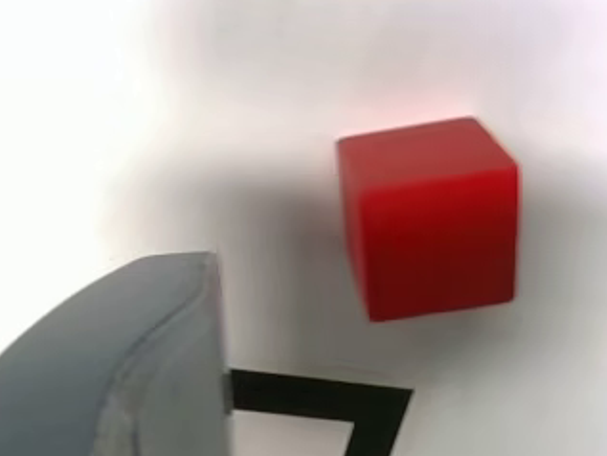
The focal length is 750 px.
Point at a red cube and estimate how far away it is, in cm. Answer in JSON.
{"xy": [431, 188], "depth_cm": 18.7}
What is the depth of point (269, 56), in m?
0.207
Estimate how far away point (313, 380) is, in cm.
26.7
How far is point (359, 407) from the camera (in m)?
0.274
